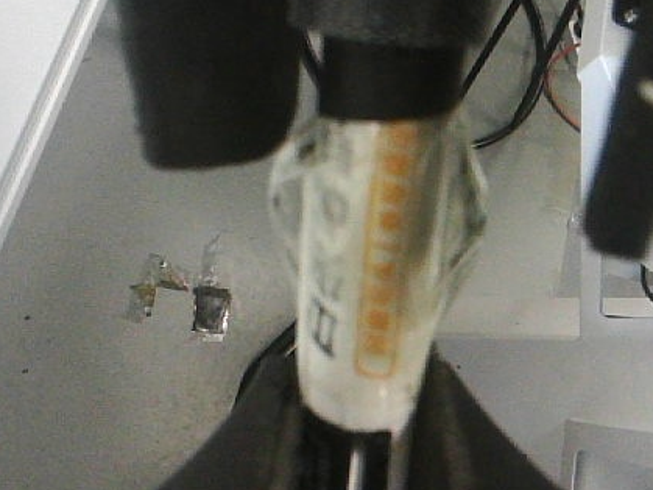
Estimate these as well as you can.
Along the camera's viewing axis, point column 423, row 250 is 0.3 feet out.
The camera is separated from point column 558, row 111 by 4.4 feet.
For point column 535, row 130 versus point column 362, row 22, the deeper object is point column 535, row 130.
From the lens, point column 540, row 130 is about 4.3 feet away.
The distance between the lens and point column 155, row 336 is 3.4 feet.
Seen from the camera, point column 540, row 89 lies at a depth of 4.4 feet.
